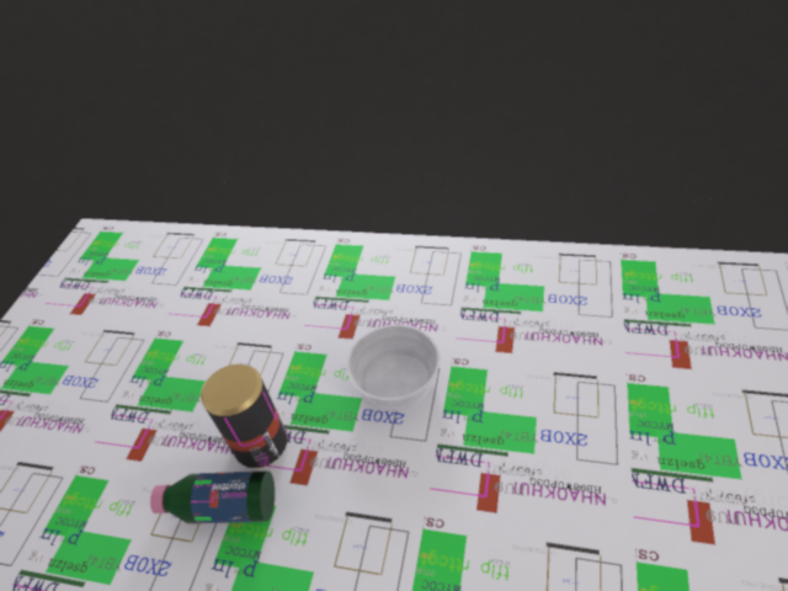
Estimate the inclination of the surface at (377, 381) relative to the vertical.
90 deg
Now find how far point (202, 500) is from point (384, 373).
10.2 inches
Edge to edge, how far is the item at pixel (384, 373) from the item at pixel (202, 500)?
5.2 inches
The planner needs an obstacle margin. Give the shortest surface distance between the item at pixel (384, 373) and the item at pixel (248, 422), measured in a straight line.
3.6 inches
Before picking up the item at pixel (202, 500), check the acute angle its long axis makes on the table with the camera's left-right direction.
1 deg
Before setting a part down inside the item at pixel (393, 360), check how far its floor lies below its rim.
1.6 inches
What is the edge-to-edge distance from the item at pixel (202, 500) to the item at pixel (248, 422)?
0.7 inches
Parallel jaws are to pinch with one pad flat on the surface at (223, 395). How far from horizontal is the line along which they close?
90 deg
